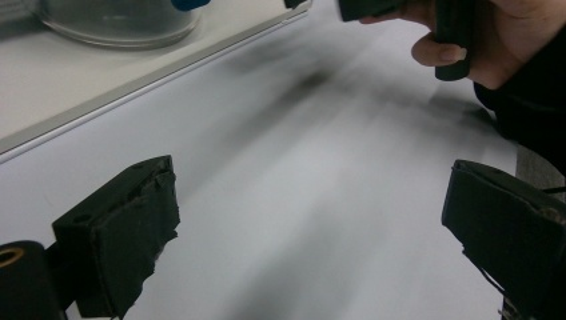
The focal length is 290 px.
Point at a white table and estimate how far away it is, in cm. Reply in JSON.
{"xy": [301, 200], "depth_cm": 18.7}
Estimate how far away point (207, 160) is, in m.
0.189
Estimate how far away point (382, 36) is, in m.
0.363
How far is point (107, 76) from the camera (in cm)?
19.4
